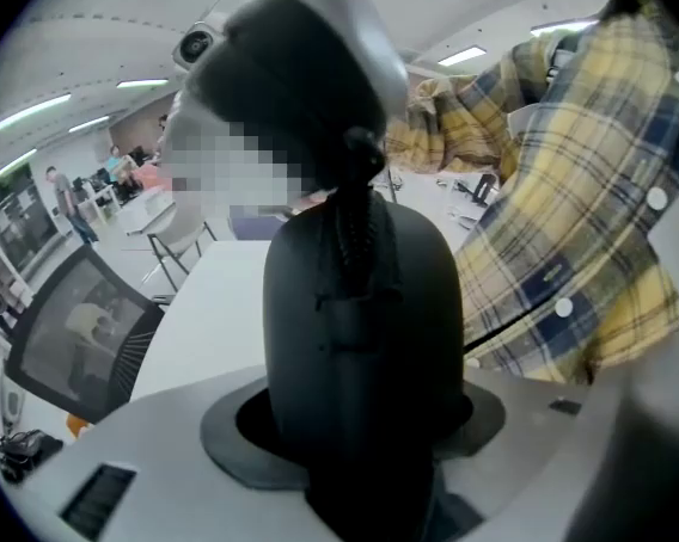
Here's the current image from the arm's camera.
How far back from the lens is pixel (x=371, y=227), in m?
0.062 meters
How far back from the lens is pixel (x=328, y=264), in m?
0.060 meters
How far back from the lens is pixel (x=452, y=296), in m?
0.058 meters
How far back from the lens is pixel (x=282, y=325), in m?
0.060 meters
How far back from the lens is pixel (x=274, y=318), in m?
0.062 meters
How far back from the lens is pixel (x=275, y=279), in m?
0.066 meters
